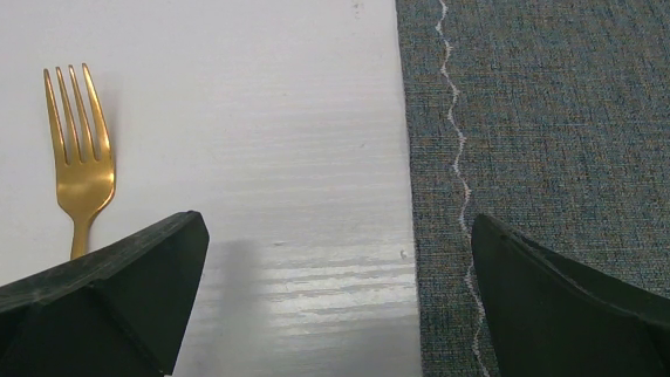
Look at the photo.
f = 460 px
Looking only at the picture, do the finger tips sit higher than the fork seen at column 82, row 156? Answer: no
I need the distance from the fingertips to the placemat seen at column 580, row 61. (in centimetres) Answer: 13.7
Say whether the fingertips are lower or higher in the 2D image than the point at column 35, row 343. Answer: higher
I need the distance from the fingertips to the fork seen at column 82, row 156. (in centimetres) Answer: 11.6
